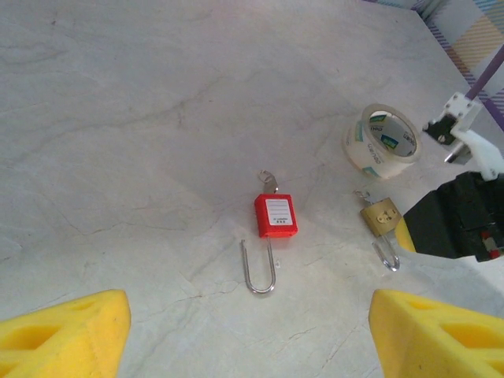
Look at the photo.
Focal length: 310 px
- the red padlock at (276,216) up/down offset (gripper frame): down by 98mm
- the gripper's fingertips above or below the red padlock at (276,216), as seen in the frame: below
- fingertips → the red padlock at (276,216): 241mm
